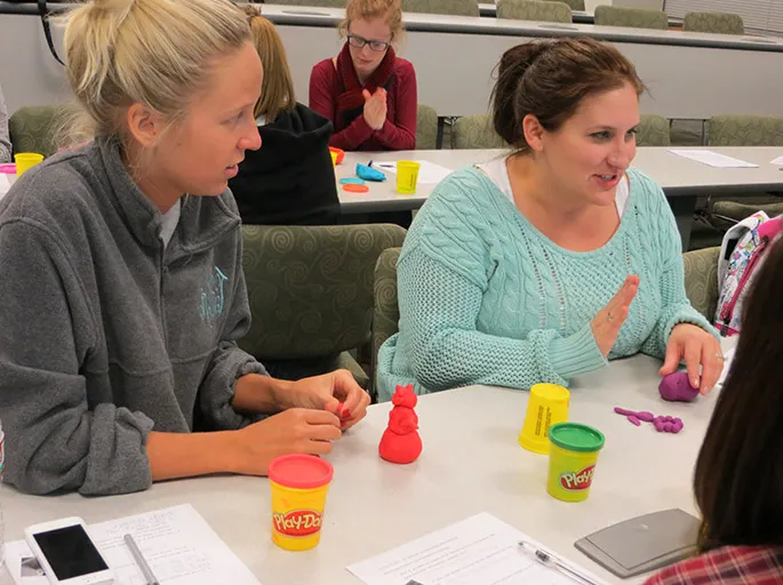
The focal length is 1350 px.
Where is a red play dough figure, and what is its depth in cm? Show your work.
Pixel: (401, 429)
Opposite edges: (398, 462), (406, 386)
Size in the image = sqrt((406 - 398)^2 + (462 - 386)^2) = 76 px
Physical size: about 9.4 cm
Distance from the camera = focal length * physical size / size in the image = 1350 * 9.4 / 76 = 167.0 cm
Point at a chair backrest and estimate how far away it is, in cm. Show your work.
Pixel: (311, 287)
Opposite edges: (242, 347), (390, 224)
Size in the image = sqrt((390 - 242)^2 + (347 - 224)^2) = 192 px
Physical size: about 33.1 cm
Distance from the camera = focal length * physical size / size in the image = 1350 * 33.1 / 192 = 232.7 cm
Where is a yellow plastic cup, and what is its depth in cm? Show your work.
Pixel: (298, 499)
Opposite edges: (294, 550), (302, 455)
Size in the image = sqrt((302 - 294)^2 + (550 - 455)^2) = 95 px
Physical size: about 10.6 cm
Distance from the camera = focal length * physical size / size in the image = 1350 * 10.6 / 95 = 150.6 cm
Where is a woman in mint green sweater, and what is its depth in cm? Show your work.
Pixel: (546, 241)
Opposite edges: (498, 385), (615, 49)
Size in the image = sqrt((615 - 498)^2 + (385 - 49)^2) = 356 px
Physical size: about 52.7 cm
Distance from the camera = focal length * physical size / size in the image = 1350 * 52.7 / 356 = 199.8 cm
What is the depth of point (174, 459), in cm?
160.3
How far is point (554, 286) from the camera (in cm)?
200.1
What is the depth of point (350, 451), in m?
1.700
